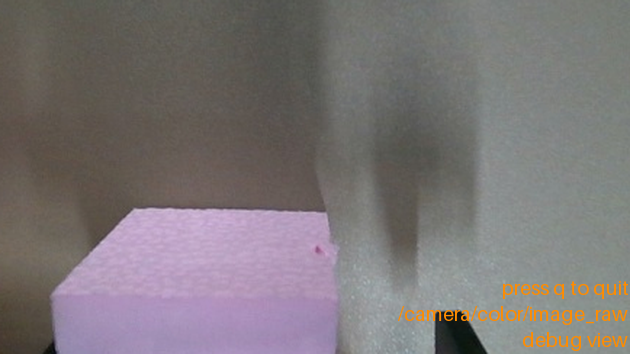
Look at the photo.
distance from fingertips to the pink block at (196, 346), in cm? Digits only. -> 4.9
